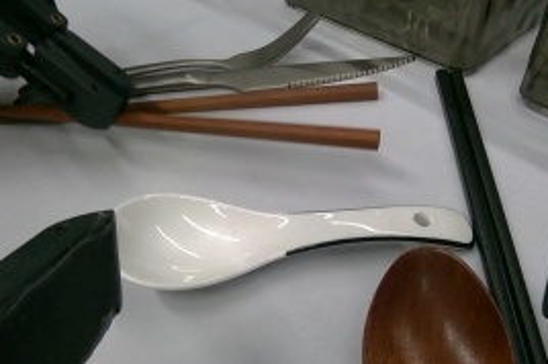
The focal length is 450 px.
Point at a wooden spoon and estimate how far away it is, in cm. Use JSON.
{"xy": [438, 358], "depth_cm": 12.8}
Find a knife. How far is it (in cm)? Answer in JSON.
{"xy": [313, 74], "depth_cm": 24.3}
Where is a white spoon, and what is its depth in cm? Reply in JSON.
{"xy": [195, 240], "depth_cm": 16.4}
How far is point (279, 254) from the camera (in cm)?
15.5
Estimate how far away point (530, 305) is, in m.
0.140
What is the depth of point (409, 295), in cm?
13.7
